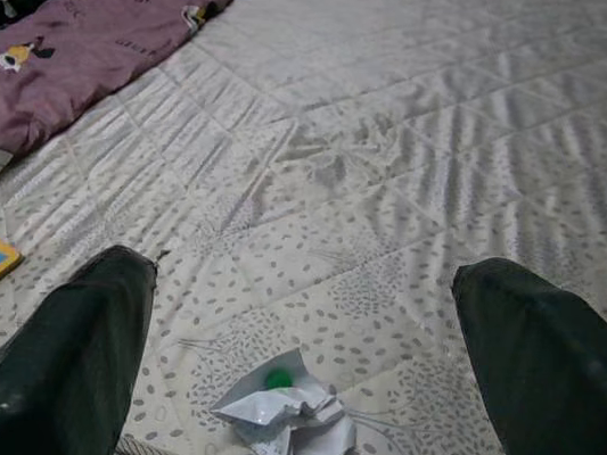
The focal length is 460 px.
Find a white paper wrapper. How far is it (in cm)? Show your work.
Position in the image: (298, 429)
Endpoints: (252, 449), (325, 390)
Size in pixels = sqrt((325 - 252)^2 + (449 - 390)^2) = 94 px
Actual size ≈ 6.3 cm
Depth = focal length * actual size / size in pixels = 460 * 6.3 / 94 = 30.8 cm
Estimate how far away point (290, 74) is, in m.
0.726
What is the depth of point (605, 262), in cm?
39.4
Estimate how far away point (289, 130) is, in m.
0.602
